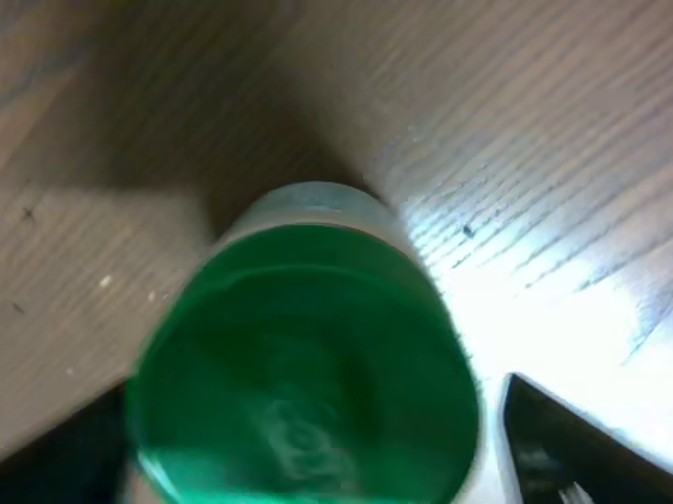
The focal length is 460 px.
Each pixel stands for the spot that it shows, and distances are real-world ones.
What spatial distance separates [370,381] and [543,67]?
0.383ft

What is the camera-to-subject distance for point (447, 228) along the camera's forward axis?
158 millimetres

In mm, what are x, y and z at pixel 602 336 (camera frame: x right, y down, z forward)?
(96, 31, 169)

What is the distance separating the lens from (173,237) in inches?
6.27

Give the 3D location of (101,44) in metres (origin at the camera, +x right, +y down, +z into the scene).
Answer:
(-0.075, -0.067, 0.141)

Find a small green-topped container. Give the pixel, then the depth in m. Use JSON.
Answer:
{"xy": [306, 378], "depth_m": 0.078}

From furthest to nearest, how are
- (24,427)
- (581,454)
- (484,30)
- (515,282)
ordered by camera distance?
1. (24,427)
2. (515,282)
3. (484,30)
4. (581,454)

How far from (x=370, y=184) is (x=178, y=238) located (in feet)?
0.23

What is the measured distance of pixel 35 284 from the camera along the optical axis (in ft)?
0.54

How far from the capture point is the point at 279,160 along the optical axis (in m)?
0.15

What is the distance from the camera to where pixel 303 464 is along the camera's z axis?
0.08 m

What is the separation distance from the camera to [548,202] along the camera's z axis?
0.15 meters

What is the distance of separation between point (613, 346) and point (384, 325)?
133mm

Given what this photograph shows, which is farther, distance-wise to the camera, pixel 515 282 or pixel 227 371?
pixel 515 282

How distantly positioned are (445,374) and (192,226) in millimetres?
109

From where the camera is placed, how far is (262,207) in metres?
0.13

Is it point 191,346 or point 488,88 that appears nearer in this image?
point 191,346

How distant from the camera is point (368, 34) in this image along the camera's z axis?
0.14 metres
